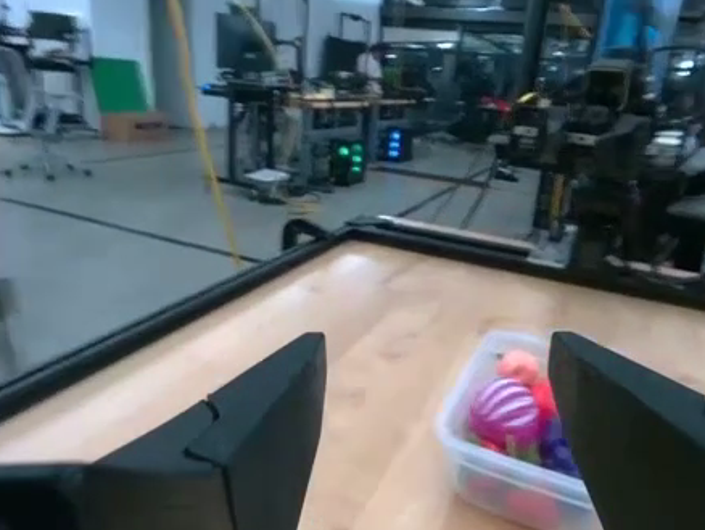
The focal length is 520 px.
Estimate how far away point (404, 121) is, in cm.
476.8
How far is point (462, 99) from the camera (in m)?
4.640
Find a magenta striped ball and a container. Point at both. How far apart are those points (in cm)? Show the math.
Magenta striped ball: pixel (504, 408), depth ≈ 34.9 cm
Container: pixel (525, 492), depth ≈ 29.8 cm
Difference across the image ≈ 3.5 cm
Depth difference = 34.9 - 29.8 = 5.1 cm
Straight-line distance = √(difference across the image² + depth difference²) = √(3.5² + 5.1²) = 6.2 cm
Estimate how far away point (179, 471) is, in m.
0.053
